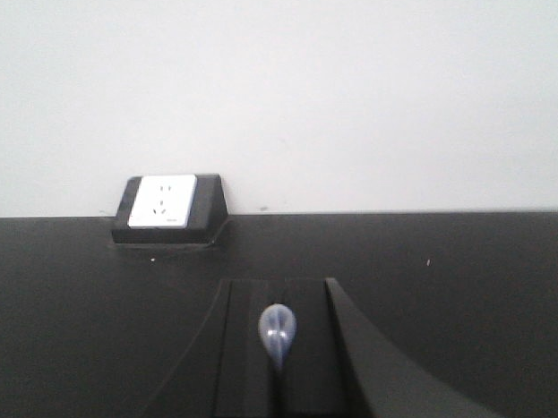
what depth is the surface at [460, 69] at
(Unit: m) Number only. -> 0.531
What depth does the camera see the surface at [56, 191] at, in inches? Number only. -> 28.4
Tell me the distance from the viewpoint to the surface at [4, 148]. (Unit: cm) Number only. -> 69.9
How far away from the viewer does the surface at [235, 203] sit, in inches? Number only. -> 26.6
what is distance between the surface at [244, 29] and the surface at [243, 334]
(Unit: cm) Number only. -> 52.9
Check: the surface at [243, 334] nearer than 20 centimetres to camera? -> yep
